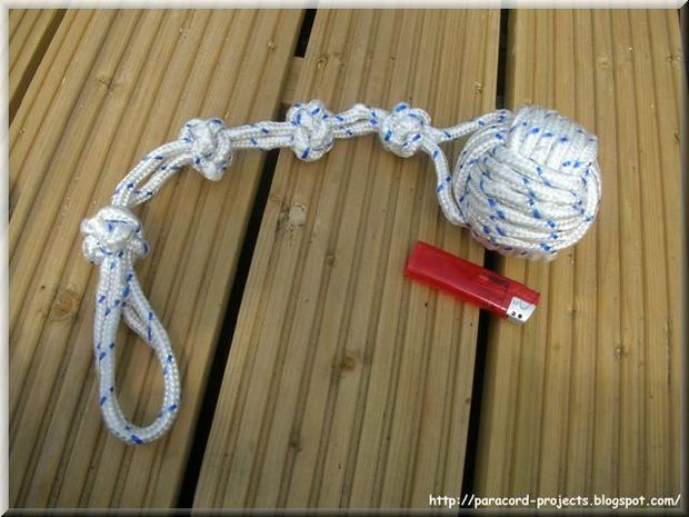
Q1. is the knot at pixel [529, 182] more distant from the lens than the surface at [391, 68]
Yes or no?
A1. no

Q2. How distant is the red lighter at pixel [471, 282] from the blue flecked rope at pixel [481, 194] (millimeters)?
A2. 55 millimeters

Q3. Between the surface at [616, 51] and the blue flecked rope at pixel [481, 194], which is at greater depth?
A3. the surface at [616, 51]

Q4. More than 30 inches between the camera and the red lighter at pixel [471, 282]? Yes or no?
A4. no

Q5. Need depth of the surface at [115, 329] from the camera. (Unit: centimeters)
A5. 54.0 centimeters

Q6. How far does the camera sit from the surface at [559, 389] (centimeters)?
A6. 55.6 centimeters

